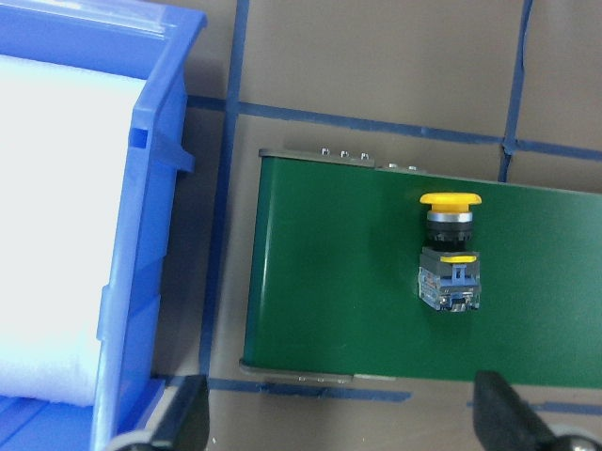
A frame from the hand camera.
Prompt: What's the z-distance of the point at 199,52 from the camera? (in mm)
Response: 362

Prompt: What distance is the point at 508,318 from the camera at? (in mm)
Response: 321

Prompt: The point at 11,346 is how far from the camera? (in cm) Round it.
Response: 33

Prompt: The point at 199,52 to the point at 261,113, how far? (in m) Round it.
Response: 0.07

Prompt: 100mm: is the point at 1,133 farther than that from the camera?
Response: yes

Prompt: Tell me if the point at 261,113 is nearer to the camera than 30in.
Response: yes

